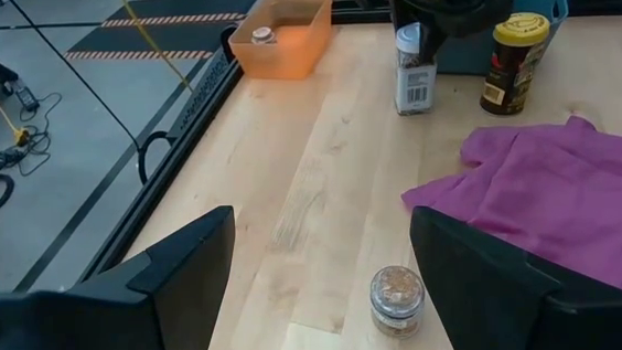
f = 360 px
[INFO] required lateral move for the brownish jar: right
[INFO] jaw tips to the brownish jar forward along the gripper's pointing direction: 113 mm
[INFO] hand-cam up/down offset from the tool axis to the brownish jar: down by 124 mm
